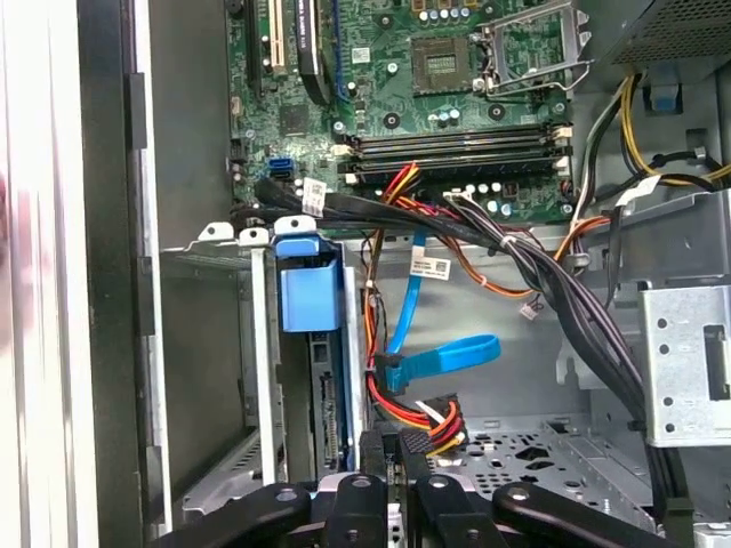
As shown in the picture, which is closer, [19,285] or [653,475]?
[653,475]

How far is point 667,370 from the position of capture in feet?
0.56

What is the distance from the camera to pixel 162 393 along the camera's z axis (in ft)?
0.59

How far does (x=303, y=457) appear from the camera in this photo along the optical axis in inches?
7.53

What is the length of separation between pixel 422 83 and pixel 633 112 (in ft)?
0.50

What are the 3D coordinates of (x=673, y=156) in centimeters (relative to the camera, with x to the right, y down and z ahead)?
(22.0, -8.7, 31.8)

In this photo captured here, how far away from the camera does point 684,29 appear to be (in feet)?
0.82

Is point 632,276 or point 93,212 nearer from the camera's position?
point 93,212

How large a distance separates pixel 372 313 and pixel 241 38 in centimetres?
23.4

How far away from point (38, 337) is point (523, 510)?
1.320 ft

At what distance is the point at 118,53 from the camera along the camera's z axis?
0.591 ft

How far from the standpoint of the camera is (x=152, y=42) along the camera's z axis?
0.685ft

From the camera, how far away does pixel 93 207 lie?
179mm

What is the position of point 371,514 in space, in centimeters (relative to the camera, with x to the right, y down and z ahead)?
(0.2, 5.0, 9.6)

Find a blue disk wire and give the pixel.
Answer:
(446, 359)

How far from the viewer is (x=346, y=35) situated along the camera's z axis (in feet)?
1.09

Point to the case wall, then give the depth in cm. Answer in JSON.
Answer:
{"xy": [110, 285], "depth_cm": 17.7}

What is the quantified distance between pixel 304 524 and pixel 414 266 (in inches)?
7.81

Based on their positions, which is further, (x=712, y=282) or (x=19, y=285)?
(x=19, y=285)
